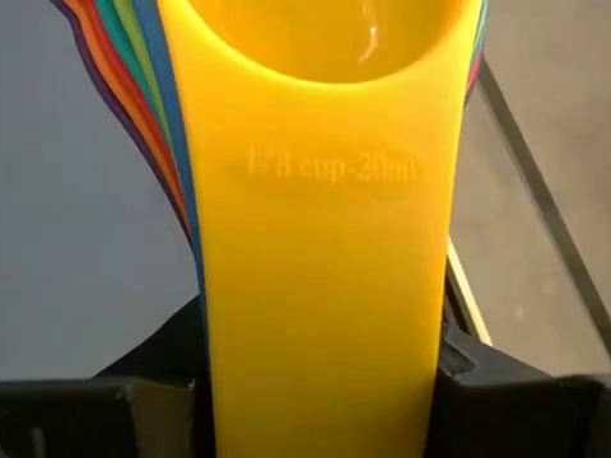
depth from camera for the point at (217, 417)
about 6.3 centimeters
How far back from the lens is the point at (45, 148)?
about 26.7 centimeters
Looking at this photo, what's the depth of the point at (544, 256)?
about 143.1 centimeters
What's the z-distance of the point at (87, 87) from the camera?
about 28.8 centimeters
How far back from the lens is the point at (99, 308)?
about 25.0 centimeters
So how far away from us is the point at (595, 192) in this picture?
about 159.1 centimeters
